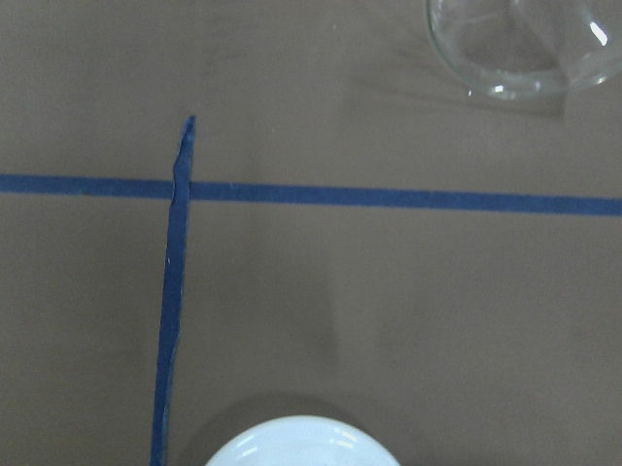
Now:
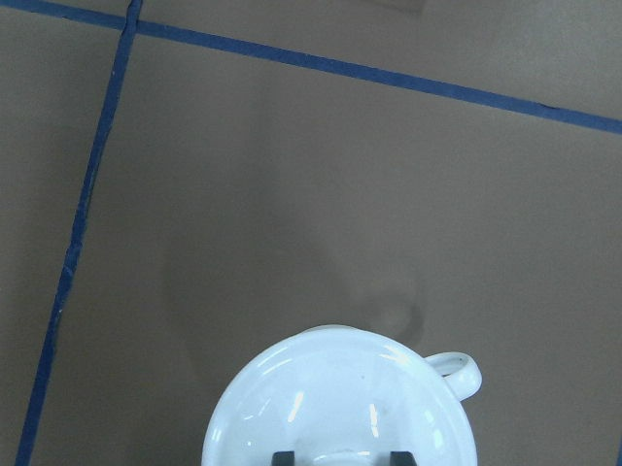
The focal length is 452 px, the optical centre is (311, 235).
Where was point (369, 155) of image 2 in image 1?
[546, 316]
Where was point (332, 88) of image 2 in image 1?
[476, 232]
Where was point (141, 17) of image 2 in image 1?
[195, 178]
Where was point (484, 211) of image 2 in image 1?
out of view
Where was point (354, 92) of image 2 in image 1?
[505, 233]
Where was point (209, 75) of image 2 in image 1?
[304, 242]
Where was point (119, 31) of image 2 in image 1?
[166, 202]
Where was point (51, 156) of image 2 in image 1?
[96, 400]
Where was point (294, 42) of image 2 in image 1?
[412, 178]
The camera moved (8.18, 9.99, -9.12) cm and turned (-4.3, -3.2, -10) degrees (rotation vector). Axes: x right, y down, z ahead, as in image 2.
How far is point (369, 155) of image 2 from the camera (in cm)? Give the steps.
Same point in image 1: (546, 316)
Lens distortion: small
Corrected for the turn = (546, 316) rotated by (4.3, 3.2, 10) degrees = (560, 326)
Shift in x = 560 - 369 = 191 px
Pixels from centre = 560 - 311 = 249 px
Depth = (focal length × move right - pixels from centre × move ahead) / shift = (452 × 8.18 - 249 × (-9.12)) / 191 = (3697.36 - (-2270.88)) / 191 = 5968.24 / 191 = 31.2 cm
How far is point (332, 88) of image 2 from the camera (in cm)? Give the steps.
Same point in image 1: (476, 232)
Lens distortion: small
Corrected for the turn = (476, 232) rotated by (4.3, 3.2, 10) degrees = (506, 229)
Shift in x = 506 - 332 = 174 px
Pixels from centre = 506 - 311 = 195 px
Depth = (focal length × move right - pixels from centre × move ahead) / shift = (452 × 8.18 - 195 × (-9.12)) / 174 = (3697.36 - (-1778.4)) / 174 = 5475.76 / 174 = 31.5 cm
